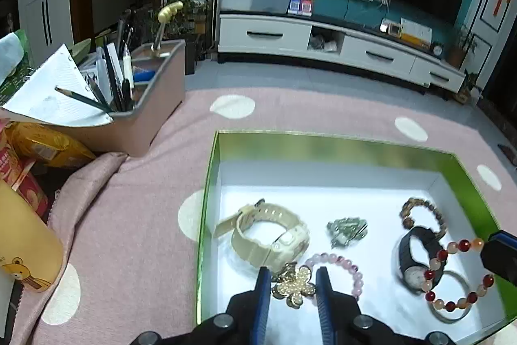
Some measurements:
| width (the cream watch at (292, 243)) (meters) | 0.059 |
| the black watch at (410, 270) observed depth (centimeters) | 21.1 |
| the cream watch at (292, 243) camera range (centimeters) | 18.6 |
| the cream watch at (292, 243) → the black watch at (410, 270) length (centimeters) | 11.7 |
